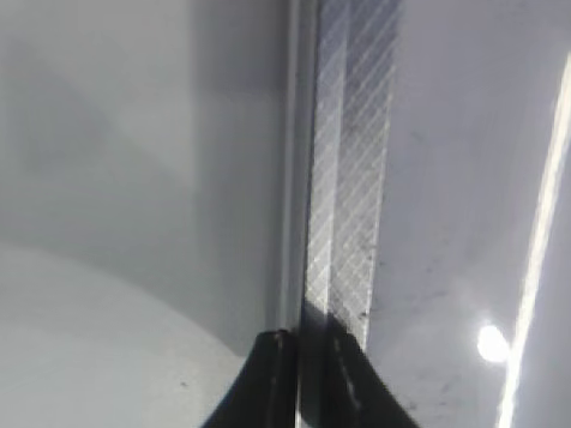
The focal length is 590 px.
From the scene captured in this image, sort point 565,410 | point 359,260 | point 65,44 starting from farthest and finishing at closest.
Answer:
1. point 565,410
2. point 359,260
3. point 65,44

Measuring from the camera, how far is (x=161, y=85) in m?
0.097

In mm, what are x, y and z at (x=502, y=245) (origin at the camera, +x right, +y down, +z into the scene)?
(45, 6, 121)

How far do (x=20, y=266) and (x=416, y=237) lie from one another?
7.2cm

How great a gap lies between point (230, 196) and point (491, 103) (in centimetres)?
5.1

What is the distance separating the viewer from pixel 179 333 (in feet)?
0.378

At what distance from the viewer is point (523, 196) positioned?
11.8 cm

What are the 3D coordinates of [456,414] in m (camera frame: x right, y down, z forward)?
(0.039, 0.046, 0.136)

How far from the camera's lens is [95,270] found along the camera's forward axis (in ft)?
0.345

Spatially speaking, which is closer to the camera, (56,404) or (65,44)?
(65,44)

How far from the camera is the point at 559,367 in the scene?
140mm

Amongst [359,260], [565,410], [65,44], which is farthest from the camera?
[565,410]

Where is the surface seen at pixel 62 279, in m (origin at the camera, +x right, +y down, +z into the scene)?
(-0.039, 0.012, 0.104)

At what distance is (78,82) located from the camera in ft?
0.306

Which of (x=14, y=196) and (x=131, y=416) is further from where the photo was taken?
(x=131, y=416)

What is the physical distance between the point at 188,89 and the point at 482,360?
0.087 m

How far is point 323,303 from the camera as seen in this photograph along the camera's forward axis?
0.111 meters

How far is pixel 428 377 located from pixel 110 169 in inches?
3.15

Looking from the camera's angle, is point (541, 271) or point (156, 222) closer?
point (156, 222)

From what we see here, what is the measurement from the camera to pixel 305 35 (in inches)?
3.78

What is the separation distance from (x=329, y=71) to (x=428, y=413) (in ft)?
0.267

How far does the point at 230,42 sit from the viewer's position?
97mm

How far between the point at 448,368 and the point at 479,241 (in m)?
0.031
